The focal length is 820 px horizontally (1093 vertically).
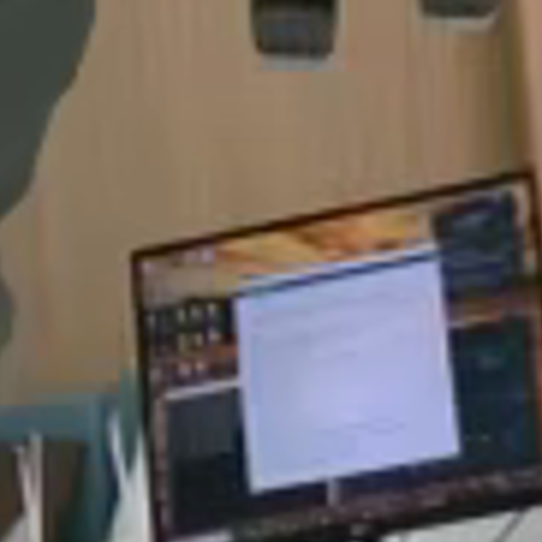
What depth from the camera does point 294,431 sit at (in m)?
1.047

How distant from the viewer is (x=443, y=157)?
2.698 m

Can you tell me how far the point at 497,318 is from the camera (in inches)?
39.31

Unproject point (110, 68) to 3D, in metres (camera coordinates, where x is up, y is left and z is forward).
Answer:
(0.492, 0.505, 2.744)

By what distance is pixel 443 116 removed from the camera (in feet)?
8.845

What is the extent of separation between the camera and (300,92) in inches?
107.06

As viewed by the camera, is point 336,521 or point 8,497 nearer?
point 336,521

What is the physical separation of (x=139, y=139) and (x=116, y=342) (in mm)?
498

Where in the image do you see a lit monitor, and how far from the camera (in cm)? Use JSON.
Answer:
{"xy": [348, 366], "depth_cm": 103.8}

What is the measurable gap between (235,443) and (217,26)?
6.029ft

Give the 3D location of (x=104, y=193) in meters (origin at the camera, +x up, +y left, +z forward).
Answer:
(0.189, 0.523, 2.752)

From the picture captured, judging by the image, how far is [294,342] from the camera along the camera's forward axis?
41.61 inches

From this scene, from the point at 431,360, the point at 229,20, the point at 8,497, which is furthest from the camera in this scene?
the point at 229,20

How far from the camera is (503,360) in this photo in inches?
39.10

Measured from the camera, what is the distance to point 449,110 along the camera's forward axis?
269.4 centimetres

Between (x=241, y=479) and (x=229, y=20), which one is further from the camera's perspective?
(x=229, y=20)

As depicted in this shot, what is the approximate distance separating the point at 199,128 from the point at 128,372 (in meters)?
0.638

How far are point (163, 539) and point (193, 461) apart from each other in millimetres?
82
